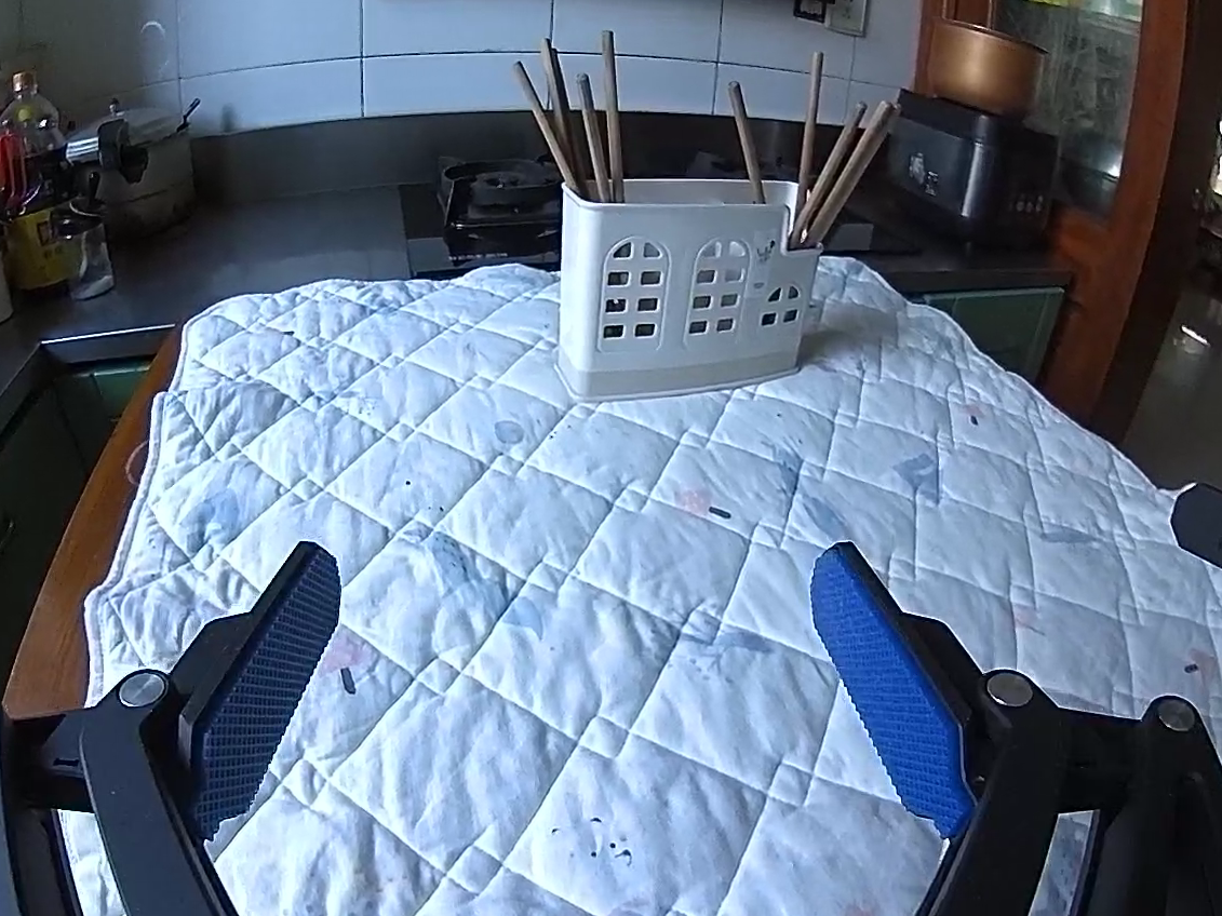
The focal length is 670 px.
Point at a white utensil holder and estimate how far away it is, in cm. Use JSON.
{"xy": [684, 283], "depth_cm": 44.2}
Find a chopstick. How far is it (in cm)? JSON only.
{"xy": [750, 157], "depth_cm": 48.1}
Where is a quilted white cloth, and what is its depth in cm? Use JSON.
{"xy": [576, 809], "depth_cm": 21.1}
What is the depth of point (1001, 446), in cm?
43.1
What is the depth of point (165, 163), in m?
0.821
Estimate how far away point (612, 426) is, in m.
0.442
